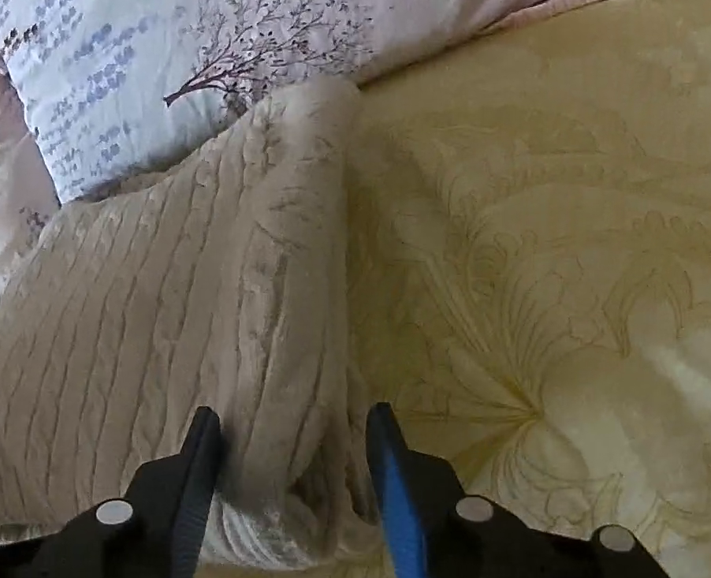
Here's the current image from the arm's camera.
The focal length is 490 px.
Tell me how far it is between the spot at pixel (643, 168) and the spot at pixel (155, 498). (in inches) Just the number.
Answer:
7.7
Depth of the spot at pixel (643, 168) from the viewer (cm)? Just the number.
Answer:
16.5
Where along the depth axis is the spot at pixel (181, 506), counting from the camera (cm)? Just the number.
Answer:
8.1
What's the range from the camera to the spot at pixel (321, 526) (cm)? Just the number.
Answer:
11.4
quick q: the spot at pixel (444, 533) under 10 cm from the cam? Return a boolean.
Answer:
True
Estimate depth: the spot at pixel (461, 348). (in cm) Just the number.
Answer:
15.9
